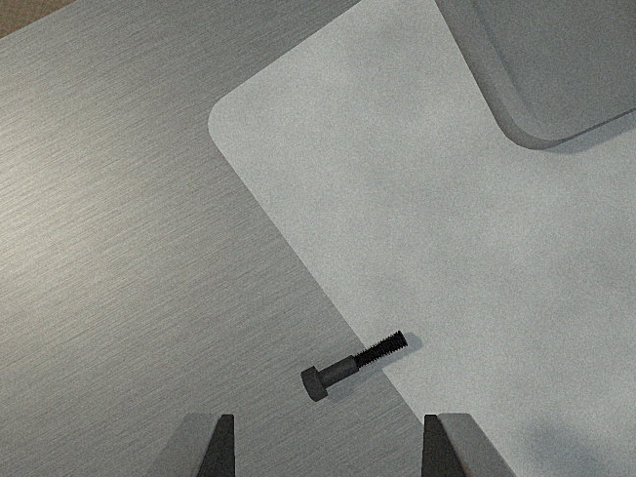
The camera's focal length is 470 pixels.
[INFO] the tray at (565, 53) depth from viewpoint (m): 0.22
[INFO] straight-line distance the bolt at (348, 366) to the tray at (565, 53) (m): 0.18
[INFO] depth at the bolt at (348, 366) (m): 0.20
[INFO] distance between the point at (594, 16) and the point at (178, 131) (m): 0.21
[INFO] the point at (69, 470) to the point at (511, 332) straight line (m): 0.21
[INFO] the point at (69, 470) depth from viewpoint (m): 0.21
